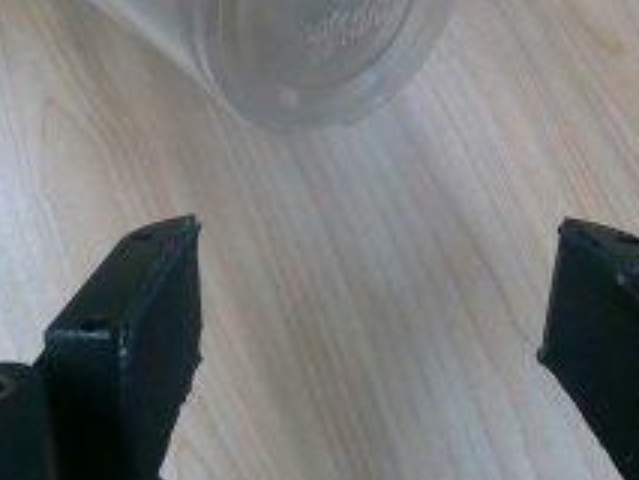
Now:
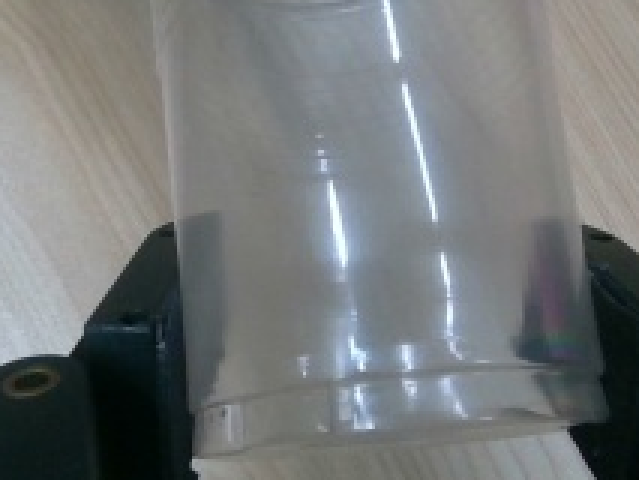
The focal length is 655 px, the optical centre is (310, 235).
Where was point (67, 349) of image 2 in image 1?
hidden
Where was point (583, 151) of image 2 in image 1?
hidden
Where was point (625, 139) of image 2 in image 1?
hidden
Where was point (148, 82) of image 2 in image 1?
[200, 184]
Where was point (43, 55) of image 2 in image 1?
[117, 154]
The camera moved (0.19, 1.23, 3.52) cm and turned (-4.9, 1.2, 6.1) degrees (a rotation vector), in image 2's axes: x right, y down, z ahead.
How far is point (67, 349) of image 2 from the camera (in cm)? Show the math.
Match in image 1: hidden, so can't triangulate
Depth by eye: about 18.3 cm
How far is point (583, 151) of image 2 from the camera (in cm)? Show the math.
Match in image 1: hidden, so can't triangulate
Depth by eye: about 21.7 cm
